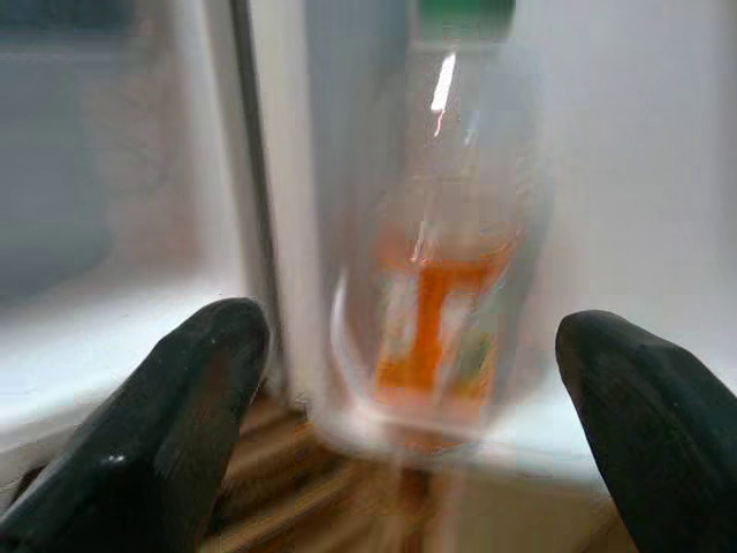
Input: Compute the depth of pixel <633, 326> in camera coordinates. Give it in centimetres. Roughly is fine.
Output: Roughly 8 centimetres from the viewpoint.
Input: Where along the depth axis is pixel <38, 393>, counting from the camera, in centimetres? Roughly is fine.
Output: The camera is 29 centimetres from pixel <38, 393>.
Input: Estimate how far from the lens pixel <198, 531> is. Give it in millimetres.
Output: 71 millimetres, roughly.
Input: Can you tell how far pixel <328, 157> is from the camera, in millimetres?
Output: It's 179 millimetres away.
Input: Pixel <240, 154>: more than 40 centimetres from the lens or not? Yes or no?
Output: No.
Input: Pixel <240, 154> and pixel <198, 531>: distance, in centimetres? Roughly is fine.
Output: That's roughly 19 centimetres.
